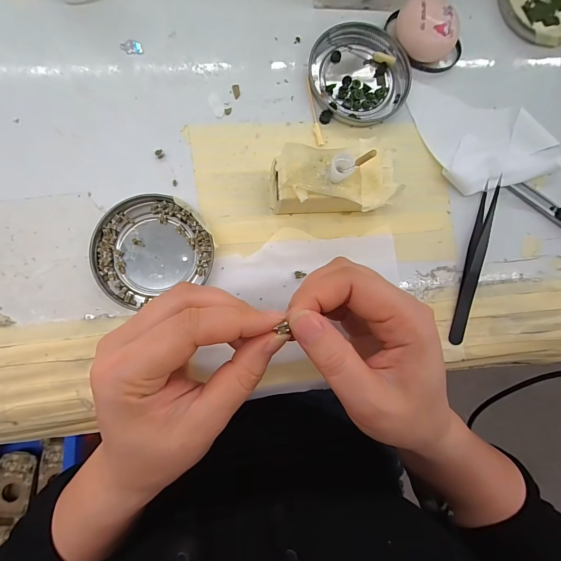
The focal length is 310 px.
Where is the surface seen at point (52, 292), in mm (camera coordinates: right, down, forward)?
(-157, 9, 212)

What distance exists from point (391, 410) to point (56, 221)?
9.60 inches

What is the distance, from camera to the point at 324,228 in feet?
0.762

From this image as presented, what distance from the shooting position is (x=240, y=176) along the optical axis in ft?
0.756

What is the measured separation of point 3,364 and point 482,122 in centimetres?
39.3

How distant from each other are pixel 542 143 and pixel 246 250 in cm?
25.4

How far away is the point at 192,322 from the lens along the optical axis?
13.2 cm

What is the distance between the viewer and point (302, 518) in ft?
0.646

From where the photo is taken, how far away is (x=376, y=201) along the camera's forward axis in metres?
0.200

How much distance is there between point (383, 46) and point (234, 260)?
0.690 ft

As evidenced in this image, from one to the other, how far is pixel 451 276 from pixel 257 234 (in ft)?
0.507

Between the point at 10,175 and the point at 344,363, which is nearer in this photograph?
the point at 344,363

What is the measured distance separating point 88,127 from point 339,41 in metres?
0.204

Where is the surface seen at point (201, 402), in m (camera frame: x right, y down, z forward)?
(-0.038, 0.058, 0.147)

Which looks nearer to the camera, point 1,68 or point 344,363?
point 344,363

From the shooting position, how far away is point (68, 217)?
21.7 centimetres

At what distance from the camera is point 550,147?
24.8cm

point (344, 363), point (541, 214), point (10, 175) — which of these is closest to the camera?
point (344, 363)

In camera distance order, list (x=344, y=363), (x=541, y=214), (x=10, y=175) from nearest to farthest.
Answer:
(x=344, y=363)
(x=10, y=175)
(x=541, y=214)

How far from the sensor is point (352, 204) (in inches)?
8.03

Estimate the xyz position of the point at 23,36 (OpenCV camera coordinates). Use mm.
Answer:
(-189, -179, 225)

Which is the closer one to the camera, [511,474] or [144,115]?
[144,115]

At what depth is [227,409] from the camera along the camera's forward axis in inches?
5.88
